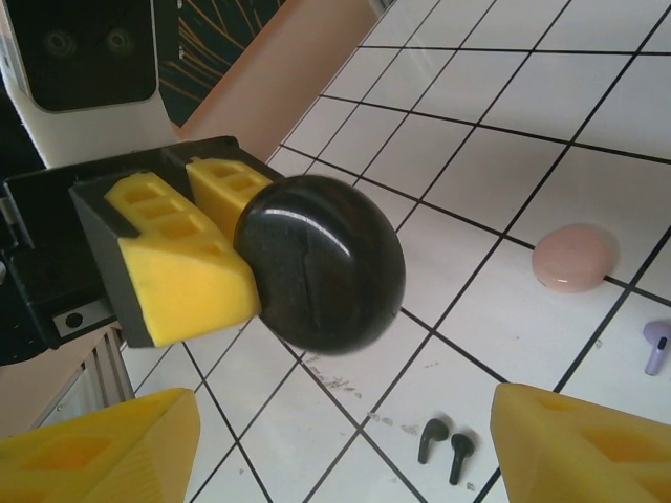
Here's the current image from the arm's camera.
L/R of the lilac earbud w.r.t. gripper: Right.
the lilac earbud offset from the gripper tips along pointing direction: 13.9 centimeters.
